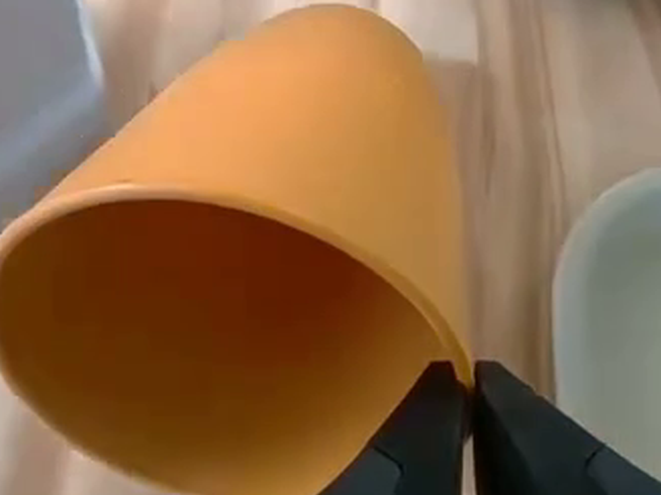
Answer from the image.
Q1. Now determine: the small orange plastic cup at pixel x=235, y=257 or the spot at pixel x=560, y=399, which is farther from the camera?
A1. The spot at pixel x=560, y=399.

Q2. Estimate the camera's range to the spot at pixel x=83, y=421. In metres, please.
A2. Roughly 0.120 m.

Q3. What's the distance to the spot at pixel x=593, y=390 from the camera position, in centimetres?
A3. Roughly 19.5 cm.

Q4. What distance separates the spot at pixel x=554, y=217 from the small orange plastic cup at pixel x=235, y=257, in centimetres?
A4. Roughly 13.5 cm.

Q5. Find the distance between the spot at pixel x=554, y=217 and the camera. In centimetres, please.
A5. Roughly 23.7 cm.

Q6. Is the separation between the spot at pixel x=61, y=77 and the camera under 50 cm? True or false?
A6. True.

